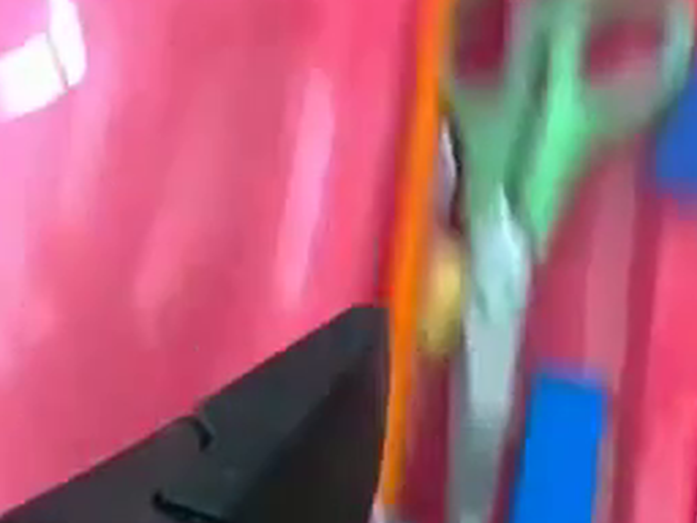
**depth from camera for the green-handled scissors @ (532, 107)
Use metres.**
approximately 0.242 metres

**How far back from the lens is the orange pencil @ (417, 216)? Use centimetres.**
approximately 23.8 centimetres

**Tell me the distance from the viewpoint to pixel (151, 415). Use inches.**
approximately 9.4 inches

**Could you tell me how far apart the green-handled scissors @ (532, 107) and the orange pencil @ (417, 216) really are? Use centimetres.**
approximately 4.5 centimetres

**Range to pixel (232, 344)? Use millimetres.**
approximately 241 millimetres

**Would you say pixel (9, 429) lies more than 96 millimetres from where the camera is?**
yes

